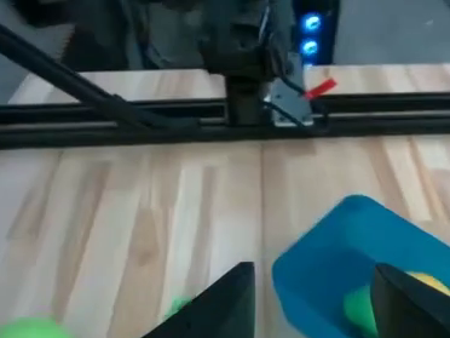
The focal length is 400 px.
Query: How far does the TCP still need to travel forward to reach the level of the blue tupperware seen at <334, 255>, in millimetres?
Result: 266 mm.
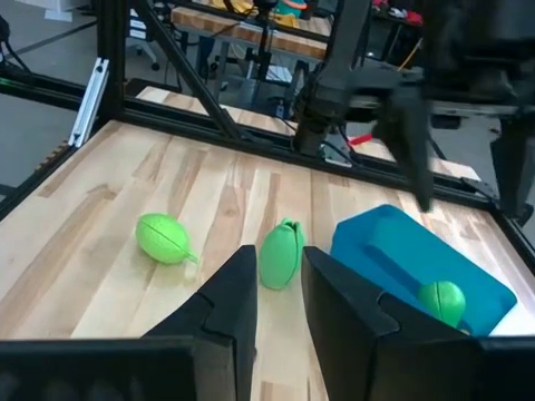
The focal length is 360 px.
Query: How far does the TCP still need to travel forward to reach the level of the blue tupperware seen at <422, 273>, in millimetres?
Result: 316 mm.
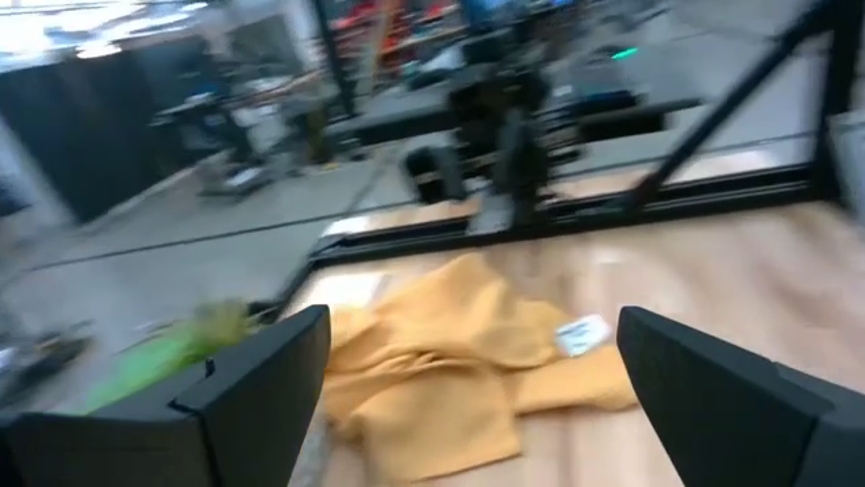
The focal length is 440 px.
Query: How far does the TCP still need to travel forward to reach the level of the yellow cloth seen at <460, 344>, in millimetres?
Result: 272 mm.
